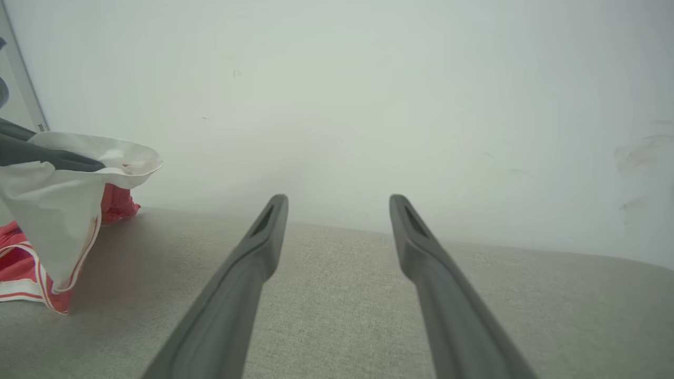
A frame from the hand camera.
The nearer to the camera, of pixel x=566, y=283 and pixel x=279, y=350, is pixel x=279, y=350.
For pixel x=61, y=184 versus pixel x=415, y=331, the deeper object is pixel x=415, y=331.
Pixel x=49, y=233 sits 7.1 inches from the camera.
